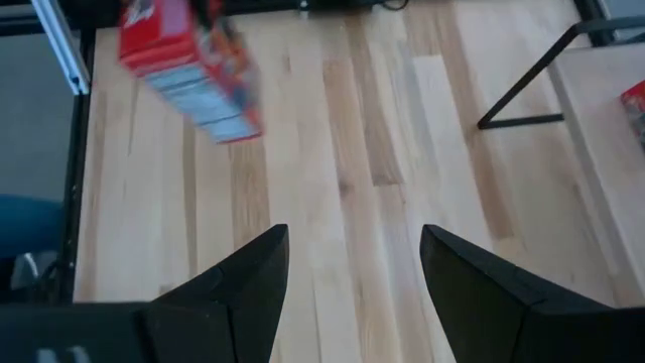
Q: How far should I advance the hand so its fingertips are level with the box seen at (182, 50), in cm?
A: About 10.0 centimeters.
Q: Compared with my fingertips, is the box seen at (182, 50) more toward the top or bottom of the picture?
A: Top.
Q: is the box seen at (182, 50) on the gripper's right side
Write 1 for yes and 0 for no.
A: 0
